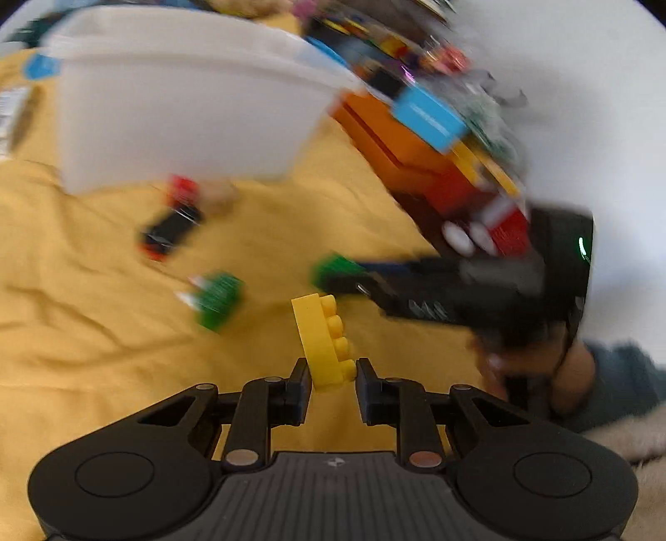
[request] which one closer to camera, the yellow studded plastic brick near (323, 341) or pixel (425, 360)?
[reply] The yellow studded plastic brick near (323, 341)
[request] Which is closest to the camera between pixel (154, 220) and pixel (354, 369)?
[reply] Pixel (354, 369)
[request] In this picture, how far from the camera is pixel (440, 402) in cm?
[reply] Around 9.2 centimetres
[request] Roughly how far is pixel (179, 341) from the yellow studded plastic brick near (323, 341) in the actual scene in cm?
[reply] Around 10.8 centimetres
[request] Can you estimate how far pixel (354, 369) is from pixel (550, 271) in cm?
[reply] Around 12.9 centimetres
